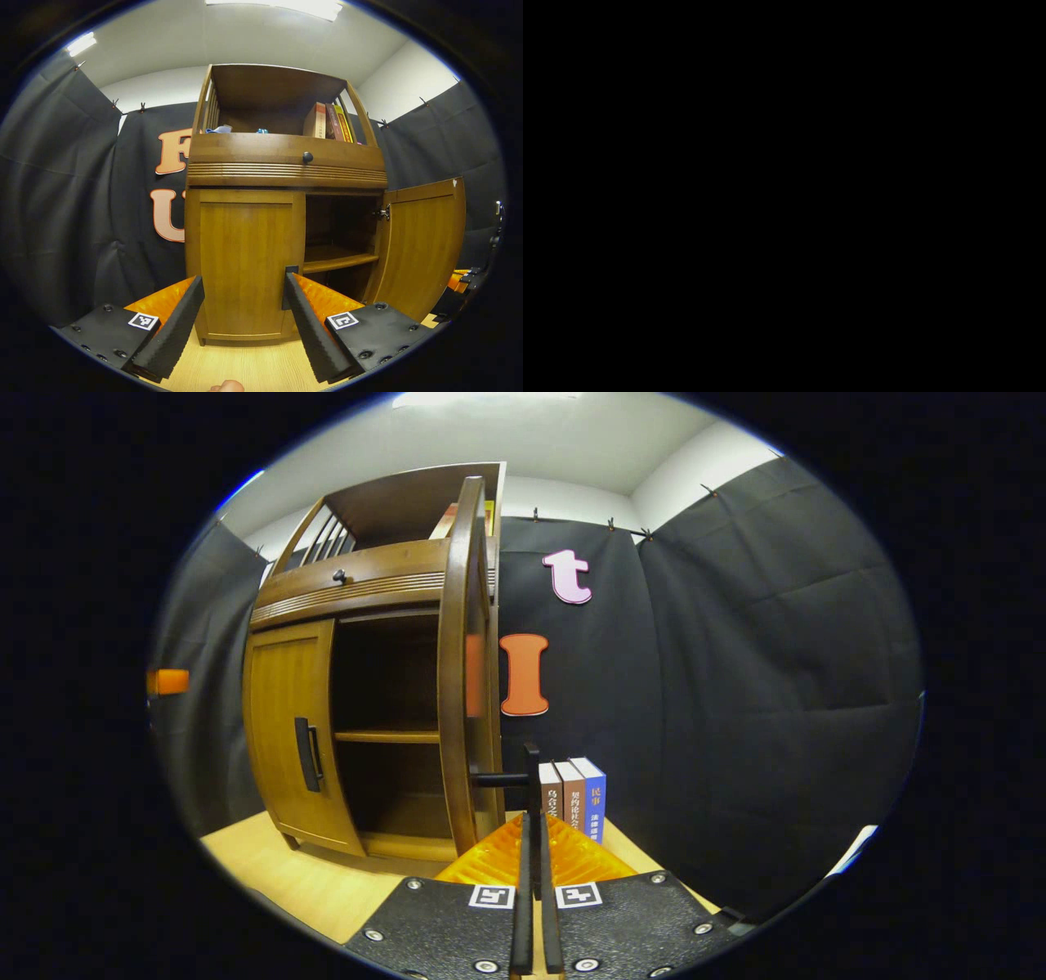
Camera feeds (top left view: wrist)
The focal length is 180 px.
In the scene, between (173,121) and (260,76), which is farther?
(173,121)

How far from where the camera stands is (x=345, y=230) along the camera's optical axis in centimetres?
67.9

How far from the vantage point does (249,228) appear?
40.0cm

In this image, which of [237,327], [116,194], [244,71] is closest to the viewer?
[237,327]

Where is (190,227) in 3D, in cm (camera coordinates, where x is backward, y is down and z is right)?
(-37.6, 8.5, -16.6)

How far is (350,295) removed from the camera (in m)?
0.558

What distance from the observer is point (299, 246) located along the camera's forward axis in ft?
1.358

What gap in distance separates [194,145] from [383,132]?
140.8 centimetres

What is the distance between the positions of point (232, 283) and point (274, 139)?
16.97 inches

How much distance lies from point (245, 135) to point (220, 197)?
193mm

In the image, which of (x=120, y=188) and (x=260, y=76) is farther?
(x=120, y=188)

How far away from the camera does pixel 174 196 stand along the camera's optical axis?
0.909 meters

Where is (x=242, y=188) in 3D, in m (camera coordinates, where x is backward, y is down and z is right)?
(-0.408, -0.021, -0.045)

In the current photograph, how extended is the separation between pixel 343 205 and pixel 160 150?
109.3 cm

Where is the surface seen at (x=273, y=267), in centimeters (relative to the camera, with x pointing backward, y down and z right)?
(-39.8, 19.9, 3.2)

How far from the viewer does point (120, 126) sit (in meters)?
0.887

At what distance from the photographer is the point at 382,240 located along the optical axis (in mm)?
439

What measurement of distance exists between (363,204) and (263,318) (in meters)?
0.545

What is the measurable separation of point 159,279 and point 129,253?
27.3cm

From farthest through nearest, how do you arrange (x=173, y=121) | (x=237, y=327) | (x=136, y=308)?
(x=173, y=121), (x=237, y=327), (x=136, y=308)

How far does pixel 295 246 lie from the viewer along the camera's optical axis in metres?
0.412

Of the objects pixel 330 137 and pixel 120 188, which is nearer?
pixel 330 137

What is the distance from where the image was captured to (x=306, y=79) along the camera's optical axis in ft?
2.056
